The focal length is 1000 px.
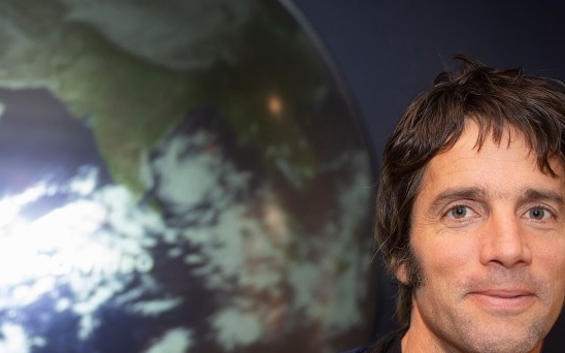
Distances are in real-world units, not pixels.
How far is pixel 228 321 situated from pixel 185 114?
0.99 feet

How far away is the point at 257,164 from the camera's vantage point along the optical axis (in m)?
1.47

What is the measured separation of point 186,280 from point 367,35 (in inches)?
22.9

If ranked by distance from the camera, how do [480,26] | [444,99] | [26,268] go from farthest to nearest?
1. [480,26]
2. [26,268]
3. [444,99]

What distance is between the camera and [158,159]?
55.7 inches

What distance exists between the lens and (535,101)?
1.06 meters

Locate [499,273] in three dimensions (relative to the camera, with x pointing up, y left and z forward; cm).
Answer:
(-9, -21, 98)

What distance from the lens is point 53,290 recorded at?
1.36 m

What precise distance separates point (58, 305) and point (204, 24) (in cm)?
46

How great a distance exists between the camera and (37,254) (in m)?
1.35

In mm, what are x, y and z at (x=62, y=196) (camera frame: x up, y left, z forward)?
(-27, 305, 1368)

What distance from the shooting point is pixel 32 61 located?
1.38 meters

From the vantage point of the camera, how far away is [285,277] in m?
1.47

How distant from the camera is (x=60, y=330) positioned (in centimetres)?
136

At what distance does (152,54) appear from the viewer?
1438mm

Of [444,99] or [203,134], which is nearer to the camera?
[444,99]

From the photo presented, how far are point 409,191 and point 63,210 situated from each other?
521 mm

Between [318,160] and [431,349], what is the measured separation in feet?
1.82

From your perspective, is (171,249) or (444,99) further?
(171,249)

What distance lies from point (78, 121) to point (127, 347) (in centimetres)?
32

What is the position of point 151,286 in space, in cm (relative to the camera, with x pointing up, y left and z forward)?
(-15, 18, 139)

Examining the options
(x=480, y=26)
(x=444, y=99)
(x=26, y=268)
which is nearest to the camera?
(x=444, y=99)
